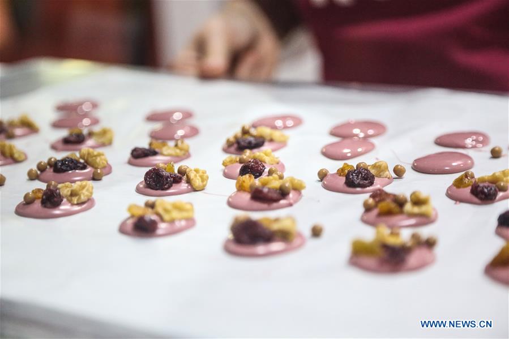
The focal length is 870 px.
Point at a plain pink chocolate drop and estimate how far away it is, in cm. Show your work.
Pixel: (443, 163)
Opposite edges: (411, 165), (473, 161)
Size in the image = sqrt((473 - 411)**2 + (165 - 161)**2) = 62 px
Actual size ~ 3.6 cm
Depth = focal length * actual size / size in the image = 870 * 3.6 / 62 = 50.5 cm
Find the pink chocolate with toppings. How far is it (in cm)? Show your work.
Pixel: (385, 267)
Opposite edges: (351, 264), (433, 258)
Size in the image = sqrt((433 - 351)**2 + (264 - 258)**2) = 82 px
Actual size ~ 3.8 cm
Depth = focal length * actual size / size in the image = 870 * 3.8 / 82 = 40.3 cm
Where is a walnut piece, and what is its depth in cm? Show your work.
Pixel: (173, 210)
Opposite edges: (154, 208), (193, 212)
Size in the image = sqrt((193 - 154)**2 + (212 - 208)**2) = 39 px
Actual size ~ 2.0 cm
Depth = focal length * actual size / size in the image = 870 * 2.0 / 39 = 44.6 cm
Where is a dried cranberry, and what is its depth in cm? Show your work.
Pixel: (251, 232)
Opposite edges: (231, 231), (272, 234)
Size in the image = sqrt((272 - 231)**2 + (234 - 231)**2) = 41 px
Actual size ~ 1.9 cm
Depth = focal length * actual size / size in the image = 870 * 1.9 / 41 = 40.3 cm
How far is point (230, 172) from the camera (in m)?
0.511
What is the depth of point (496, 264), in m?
0.386
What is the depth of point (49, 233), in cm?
44.1
